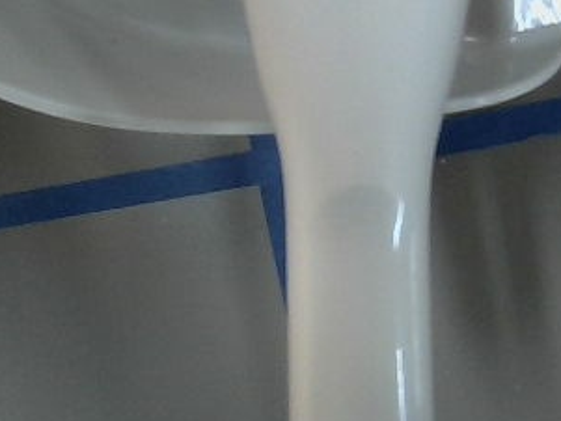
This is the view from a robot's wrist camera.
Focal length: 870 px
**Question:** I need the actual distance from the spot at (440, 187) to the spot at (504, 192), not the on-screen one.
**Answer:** 1.7cm

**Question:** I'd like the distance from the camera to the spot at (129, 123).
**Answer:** 16.8cm

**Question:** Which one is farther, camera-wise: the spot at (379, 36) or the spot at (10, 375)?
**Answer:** the spot at (10, 375)

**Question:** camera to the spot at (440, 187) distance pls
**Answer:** 23.0cm

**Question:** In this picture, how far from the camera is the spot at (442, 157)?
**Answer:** 22.7cm

